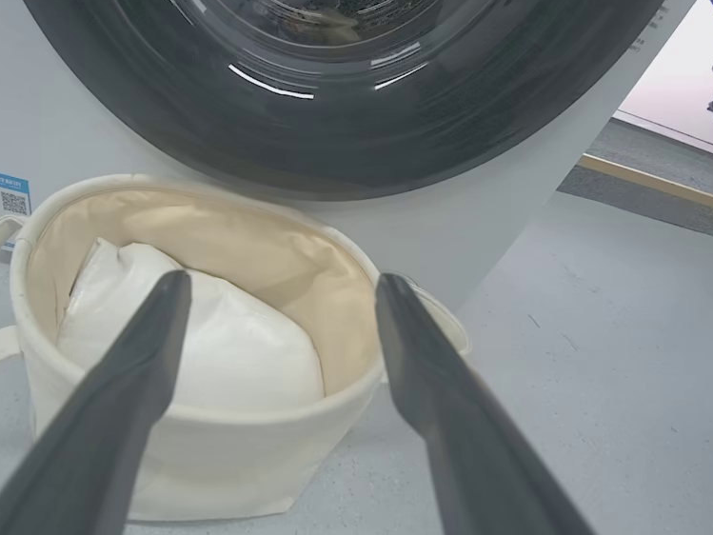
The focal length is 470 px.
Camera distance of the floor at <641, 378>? The floor at <641, 378> lies at roughly 33.4 in from the camera.
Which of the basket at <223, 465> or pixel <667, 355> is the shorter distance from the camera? From the camera's viewpoint, the closer of the basket at <223, 465> and pixel <667, 355> is the basket at <223, 465>.
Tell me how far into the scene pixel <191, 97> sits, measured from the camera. The image puts pixel <191, 97> at a depth of 14.9 in.
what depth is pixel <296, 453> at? Pixel <296, 453> has a depth from the camera of 15.5 in.
